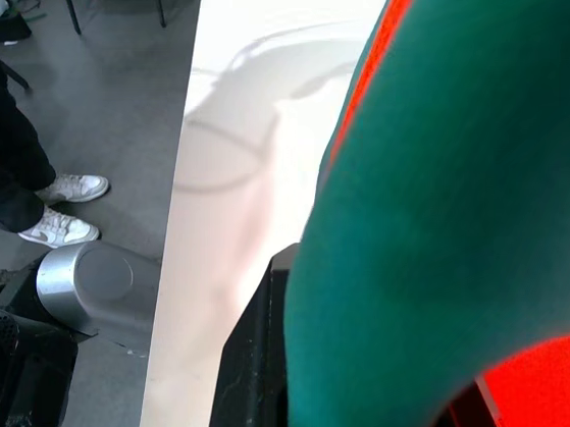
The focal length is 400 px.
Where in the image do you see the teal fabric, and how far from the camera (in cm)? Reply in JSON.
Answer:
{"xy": [451, 210], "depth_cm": 5.7}

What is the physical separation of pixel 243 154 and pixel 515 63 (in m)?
0.25

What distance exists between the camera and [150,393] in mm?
205

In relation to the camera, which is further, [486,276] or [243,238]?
[243,238]

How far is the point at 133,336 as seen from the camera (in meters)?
0.37

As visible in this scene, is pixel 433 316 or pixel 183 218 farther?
pixel 183 218

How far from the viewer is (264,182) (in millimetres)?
278

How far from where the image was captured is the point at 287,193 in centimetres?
27.0

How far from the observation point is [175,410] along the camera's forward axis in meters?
0.20

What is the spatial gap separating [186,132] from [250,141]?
55 mm

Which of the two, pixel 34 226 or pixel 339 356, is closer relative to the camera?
pixel 339 356

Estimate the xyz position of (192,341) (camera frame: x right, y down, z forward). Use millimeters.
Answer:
(-50, 70, 218)

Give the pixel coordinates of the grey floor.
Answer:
(115, 98)

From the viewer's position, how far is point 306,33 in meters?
0.38

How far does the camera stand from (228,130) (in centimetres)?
31.2

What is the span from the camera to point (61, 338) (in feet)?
0.95

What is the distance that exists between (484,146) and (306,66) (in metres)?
0.32

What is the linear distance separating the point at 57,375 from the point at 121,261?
0.12 meters

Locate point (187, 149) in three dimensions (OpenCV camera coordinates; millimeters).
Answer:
(-74, -49, 307)
